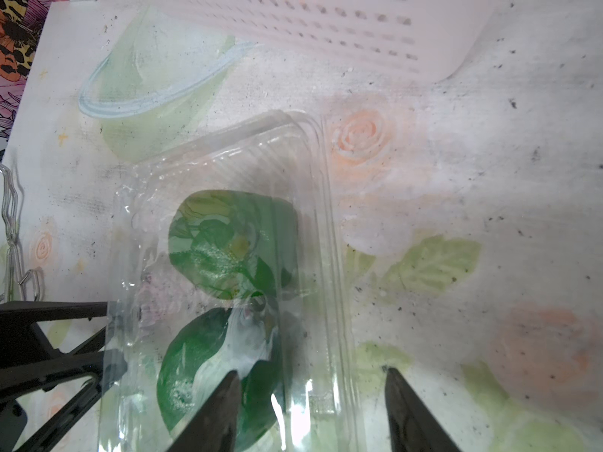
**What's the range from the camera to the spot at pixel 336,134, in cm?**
about 18.2 cm

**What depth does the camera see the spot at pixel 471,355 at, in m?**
about 0.129 m

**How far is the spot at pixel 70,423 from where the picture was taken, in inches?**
about 5.6 in

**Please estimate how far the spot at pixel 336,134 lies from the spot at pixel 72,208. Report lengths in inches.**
about 12.2 in

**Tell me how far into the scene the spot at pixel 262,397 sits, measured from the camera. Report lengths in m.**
about 0.119 m

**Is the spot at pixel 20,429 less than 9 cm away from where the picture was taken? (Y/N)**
N

